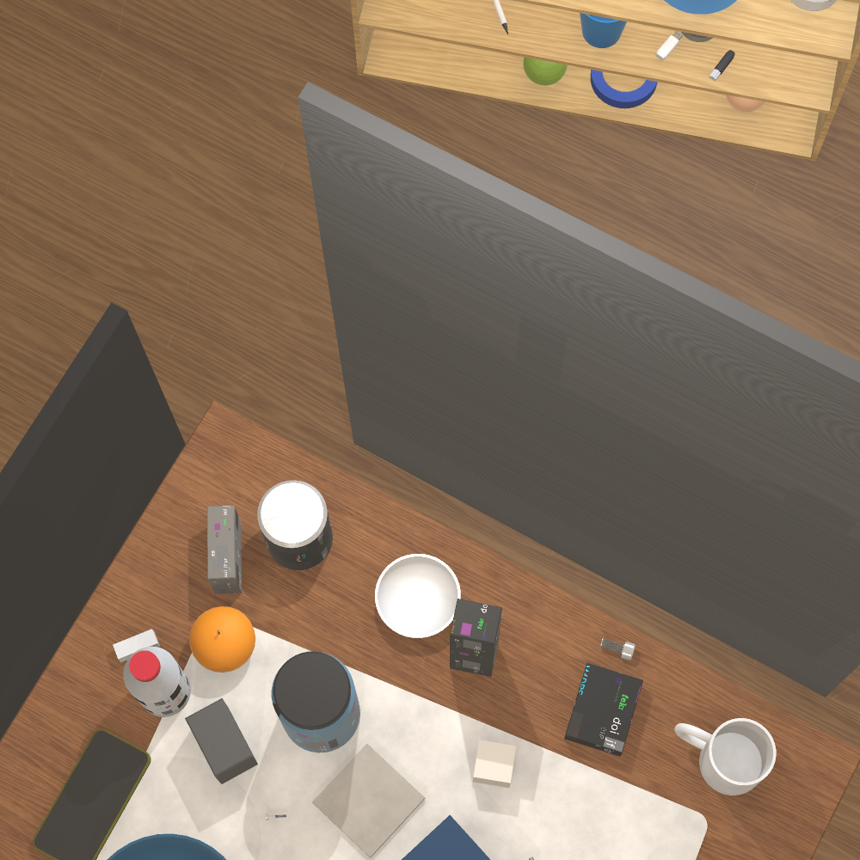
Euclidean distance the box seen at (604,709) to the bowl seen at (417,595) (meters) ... 0.24
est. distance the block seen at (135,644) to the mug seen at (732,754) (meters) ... 0.65
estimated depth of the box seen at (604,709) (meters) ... 2.10
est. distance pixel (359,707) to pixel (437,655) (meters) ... 0.11
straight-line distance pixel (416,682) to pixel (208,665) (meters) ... 0.23
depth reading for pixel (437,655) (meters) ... 2.14
